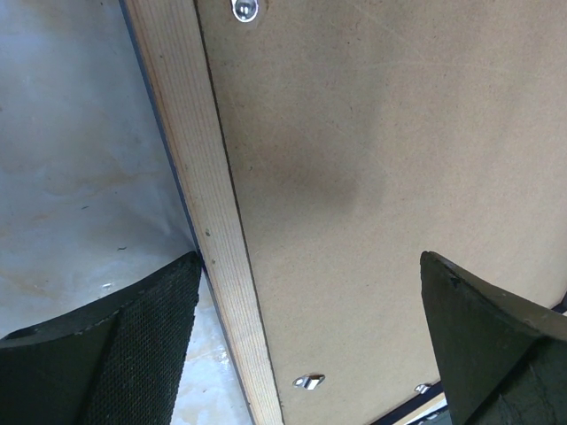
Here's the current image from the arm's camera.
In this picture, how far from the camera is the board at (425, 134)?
166 millimetres
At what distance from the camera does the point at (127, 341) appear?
91 millimetres
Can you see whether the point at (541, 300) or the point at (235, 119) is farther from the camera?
the point at (541, 300)
